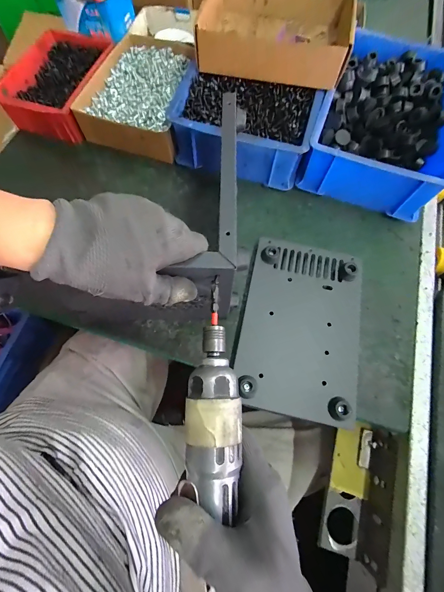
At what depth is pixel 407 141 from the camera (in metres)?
0.430

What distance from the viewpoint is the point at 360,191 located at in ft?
1.368

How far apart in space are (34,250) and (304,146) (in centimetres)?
35.0

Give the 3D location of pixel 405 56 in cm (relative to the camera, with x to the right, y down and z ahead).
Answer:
(31.3, -41.0, 46.1)

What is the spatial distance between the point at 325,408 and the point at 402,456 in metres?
0.121

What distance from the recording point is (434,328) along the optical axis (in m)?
0.375

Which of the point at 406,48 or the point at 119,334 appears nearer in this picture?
the point at 119,334

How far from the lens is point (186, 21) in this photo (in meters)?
0.549

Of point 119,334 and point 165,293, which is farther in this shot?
point 119,334

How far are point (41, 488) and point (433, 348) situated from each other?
0.465 metres

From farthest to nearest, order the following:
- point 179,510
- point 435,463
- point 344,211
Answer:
point 344,211, point 435,463, point 179,510

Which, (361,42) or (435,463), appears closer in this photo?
(435,463)

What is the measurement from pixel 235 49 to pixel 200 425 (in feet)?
1.629

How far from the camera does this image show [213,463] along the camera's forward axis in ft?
0.581

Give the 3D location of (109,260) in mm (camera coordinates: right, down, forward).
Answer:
(-77, -24, 185)

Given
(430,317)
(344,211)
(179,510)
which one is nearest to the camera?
(179,510)

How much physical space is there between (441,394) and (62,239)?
0.442 meters

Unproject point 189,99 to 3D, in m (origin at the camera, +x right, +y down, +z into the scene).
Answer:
(-0.049, -0.296, 0.407)

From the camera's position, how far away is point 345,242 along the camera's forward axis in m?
0.417

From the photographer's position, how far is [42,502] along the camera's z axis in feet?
0.706

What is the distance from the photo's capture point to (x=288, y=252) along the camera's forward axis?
0.386 metres

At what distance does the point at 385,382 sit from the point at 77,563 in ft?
1.180

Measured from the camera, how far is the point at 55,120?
42.3 centimetres
